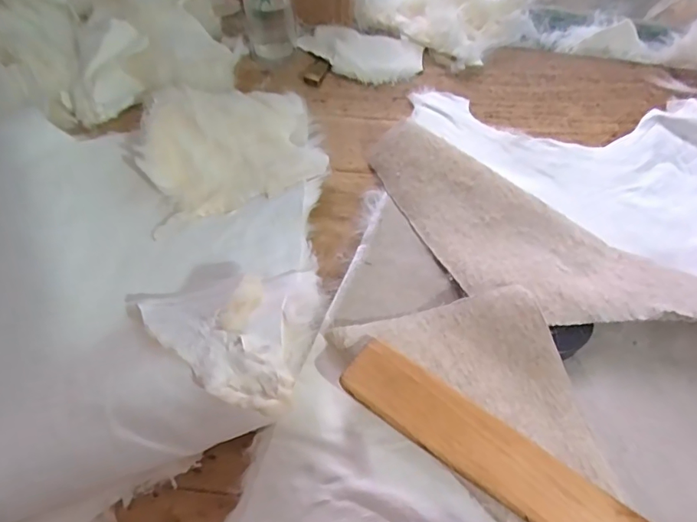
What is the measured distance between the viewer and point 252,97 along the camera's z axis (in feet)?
1.783

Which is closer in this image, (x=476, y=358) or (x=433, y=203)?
(x=476, y=358)

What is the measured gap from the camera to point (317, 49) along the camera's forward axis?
2.146ft

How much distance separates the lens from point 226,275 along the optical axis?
462 mm

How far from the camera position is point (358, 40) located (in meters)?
0.656

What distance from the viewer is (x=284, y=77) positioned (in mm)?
636

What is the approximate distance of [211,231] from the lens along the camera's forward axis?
1.594 ft

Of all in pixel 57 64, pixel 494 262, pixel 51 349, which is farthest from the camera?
pixel 57 64

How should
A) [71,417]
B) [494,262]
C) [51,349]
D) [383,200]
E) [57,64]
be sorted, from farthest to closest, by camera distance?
1. [57,64]
2. [383,200]
3. [494,262]
4. [51,349]
5. [71,417]

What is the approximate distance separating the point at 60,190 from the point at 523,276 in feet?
1.493

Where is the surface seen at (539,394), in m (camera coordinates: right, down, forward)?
(0.158, 0.110, 0.400)

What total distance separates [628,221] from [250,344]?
1.377 feet

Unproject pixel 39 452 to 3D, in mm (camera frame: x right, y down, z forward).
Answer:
(-217, 135, 339)

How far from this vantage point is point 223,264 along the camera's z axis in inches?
18.58

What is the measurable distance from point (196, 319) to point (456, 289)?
0.233 m

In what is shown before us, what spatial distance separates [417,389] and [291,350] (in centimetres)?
10.5

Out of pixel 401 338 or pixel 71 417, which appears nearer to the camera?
pixel 71 417

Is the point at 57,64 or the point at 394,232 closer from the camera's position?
the point at 394,232

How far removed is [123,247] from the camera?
0.467m

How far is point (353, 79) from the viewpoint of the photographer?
2.090 feet

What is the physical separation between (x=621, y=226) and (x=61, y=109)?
2.102 ft

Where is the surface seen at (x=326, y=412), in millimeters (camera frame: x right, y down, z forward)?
(-18, 123, 392)

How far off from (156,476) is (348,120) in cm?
42.9
